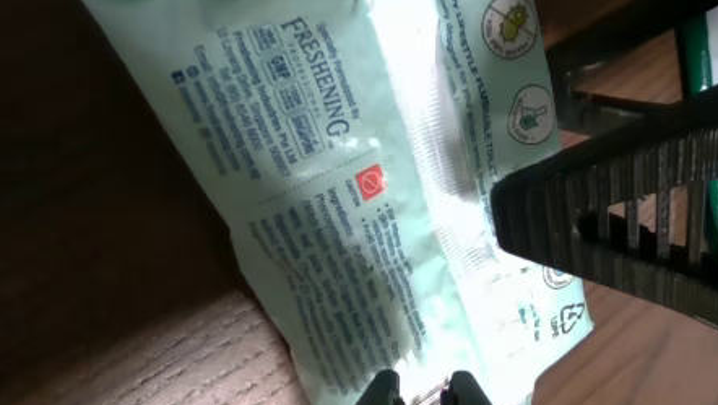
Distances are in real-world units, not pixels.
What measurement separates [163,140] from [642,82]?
149 mm

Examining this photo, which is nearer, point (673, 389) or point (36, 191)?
point (36, 191)

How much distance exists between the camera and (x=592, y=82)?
15.5 cm

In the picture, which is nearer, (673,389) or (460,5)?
(460,5)

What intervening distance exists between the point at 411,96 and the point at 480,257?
38 millimetres

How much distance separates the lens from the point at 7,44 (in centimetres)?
8.9

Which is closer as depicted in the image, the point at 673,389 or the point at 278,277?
the point at 278,277

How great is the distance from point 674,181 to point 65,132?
9.8cm

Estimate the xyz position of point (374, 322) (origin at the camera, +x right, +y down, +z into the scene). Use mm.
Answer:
(3, 22, 98)

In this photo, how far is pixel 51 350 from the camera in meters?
0.097

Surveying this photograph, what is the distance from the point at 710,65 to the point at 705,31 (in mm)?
12

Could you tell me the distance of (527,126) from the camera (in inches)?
4.28

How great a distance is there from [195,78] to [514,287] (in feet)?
0.252

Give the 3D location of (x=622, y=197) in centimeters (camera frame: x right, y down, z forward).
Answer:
(4.2, -0.1, 8.0)

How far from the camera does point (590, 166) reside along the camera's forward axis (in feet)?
0.265

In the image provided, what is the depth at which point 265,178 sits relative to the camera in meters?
0.087

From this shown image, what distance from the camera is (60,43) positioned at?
92 millimetres

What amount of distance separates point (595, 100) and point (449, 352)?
3.13 inches

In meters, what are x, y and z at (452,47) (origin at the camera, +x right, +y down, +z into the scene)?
(0.018, -0.029, 0.098)

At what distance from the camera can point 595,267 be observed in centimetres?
9.0

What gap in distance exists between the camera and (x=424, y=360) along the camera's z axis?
0.105 meters
